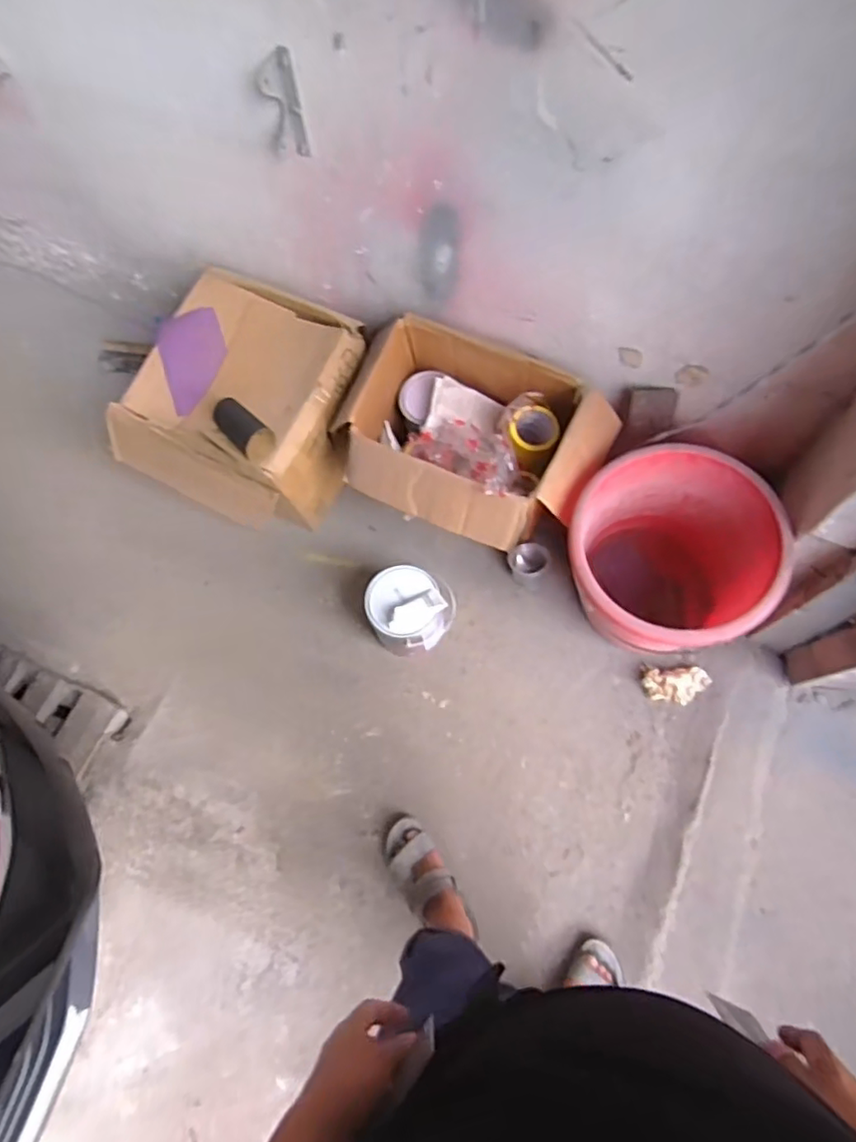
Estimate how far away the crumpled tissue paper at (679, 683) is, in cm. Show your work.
Edges: (640, 686), (711, 682)
Real span ~ 15.2 cm
Apparent span = sqrt((711 - 640)**2 + (686 - 682)**2) = 71 px
Focal length ~ 620 px
Distance = focal length * real span / apparent span = 620 * 15.2 / 71 = 132.7 cm
